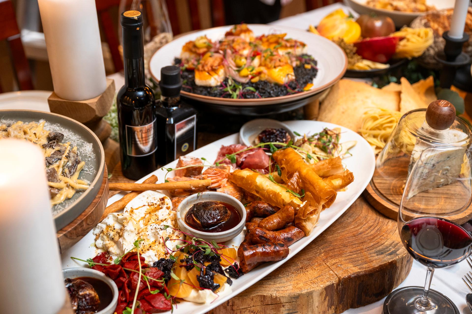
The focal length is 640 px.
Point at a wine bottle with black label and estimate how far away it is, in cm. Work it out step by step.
Location: (136, 105)
Edges: (132, 10), (139, 177)
Span in pixels = sqrt((139 - 132)^2 + (177 - 10)^2) = 167 px
Real span ≈ 21.3 cm
Depth = focal length * real span / span in pixels = 640 * 21.3 / 167 = 81.6 cm
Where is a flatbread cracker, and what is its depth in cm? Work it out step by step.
Location: (355, 102)
Edges: (320, 110), (399, 94)
Span in pixels = sqrt((399 - 320)^2 + (110 - 94)^2) = 81 px
Real span ≈ 13.1 cm
Depth = focal length * real span / span in pixels = 640 * 13.1 / 81 = 103.5 cm
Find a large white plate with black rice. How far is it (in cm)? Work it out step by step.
Location: (315, 48)
Edges: (149, 62), (346, 63)
Span in pixels = sqrt((346 - 149)^2 + (63 - 62)^2) = 197 px
Real span ≈ 32.2 cm
Depth = focal length * real span / span in pixels = 640 * 32.2 / 197 = 104.6 cm
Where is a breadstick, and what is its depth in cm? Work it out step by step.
Location: (161, 185)
Edges: (108, 187), (210, 183)
Span in pixels = sqrt((210 - 108)^2 + (187 - 183)^2) = 102 px
Real span ≈ 13.0 cm
Depth = focal length * real span / span in pixels = 640 * 13.0 / 102 = 81.6 cm
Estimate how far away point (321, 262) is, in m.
0.781
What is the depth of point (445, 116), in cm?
80.5
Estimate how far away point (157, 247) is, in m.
0.749
